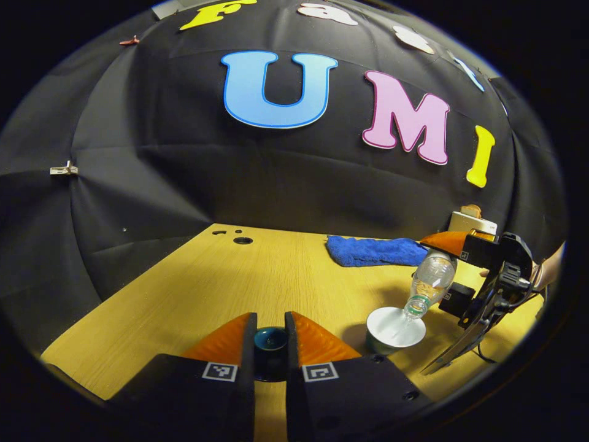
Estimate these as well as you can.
Q: Which is nearest the camera out of the teacup at column 394, row 328 and the wooden table at column 216, row 288?
A: teacup
Q: Of pixel column 183, row 108 and pixel column 409, row 190, which lies nearer to the camera?
A: pixel column 183, row 108
Q: What is the distance between the teacup at column 394, row 328 and the wooden table at column 216, row 288, measured point to point (cm)? Just the number.
A: 28.1
Q: Checking: how far is pixel column 233, row 369 from my camera right now (cm)? Just the number.
A: 5.9
Q: How much distance separates the camera from pixel column 249, row 272 (cm)? Just the number.
A: 37.1
Q: Check if pixel column 364, row 341 is closer to camera than pixel column 270, row 297.
A: Yes
Q: Estimate, in the real 3D scene, the distance from pixel column 183, row 108 to pixel column 249, row 272. I need it in cm. Just the number.
A: 55.6
Q: Is it more than 39 centimetres from the camera to pixel column 427, row 225?
A: Yes
